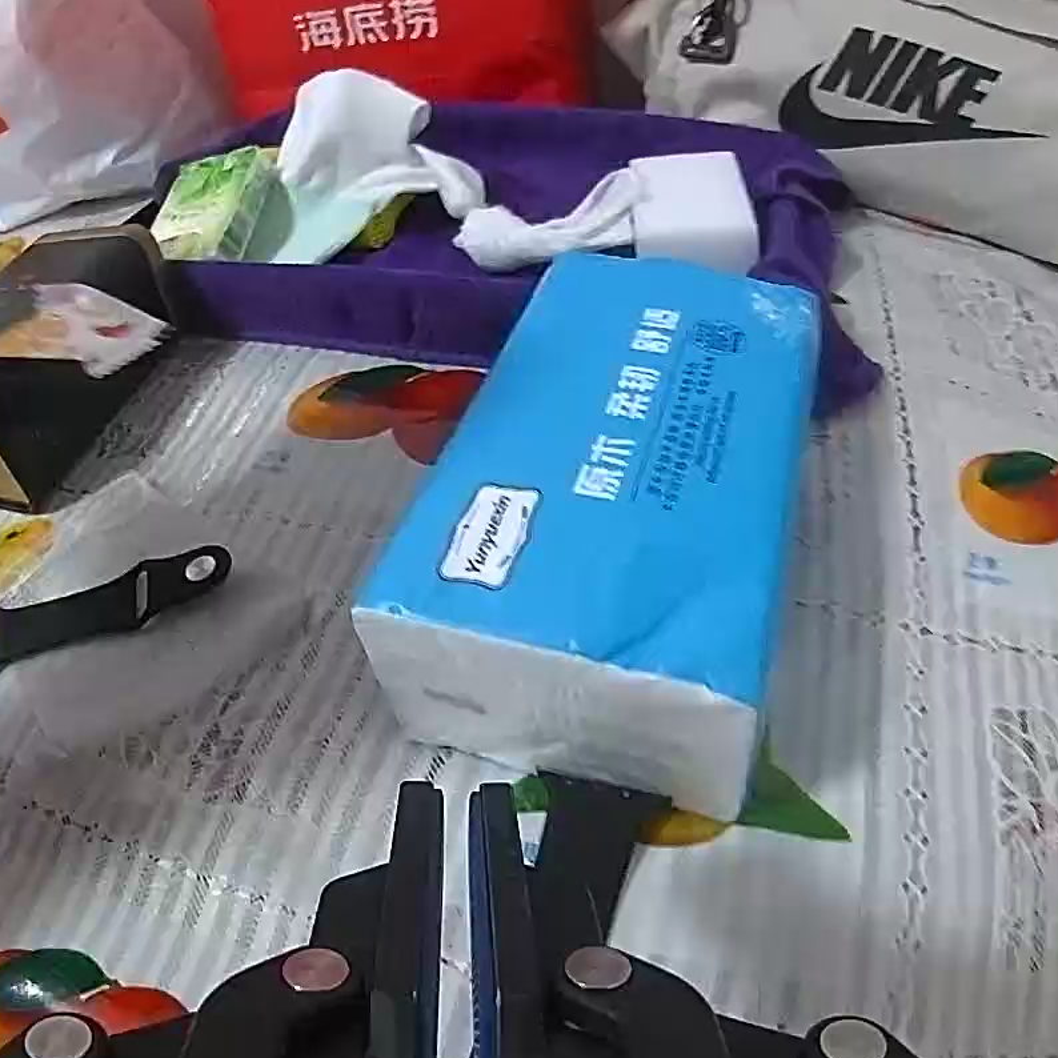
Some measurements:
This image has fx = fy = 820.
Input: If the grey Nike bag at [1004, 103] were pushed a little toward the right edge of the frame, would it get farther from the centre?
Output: yes
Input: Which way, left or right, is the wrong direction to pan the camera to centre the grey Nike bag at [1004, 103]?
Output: left
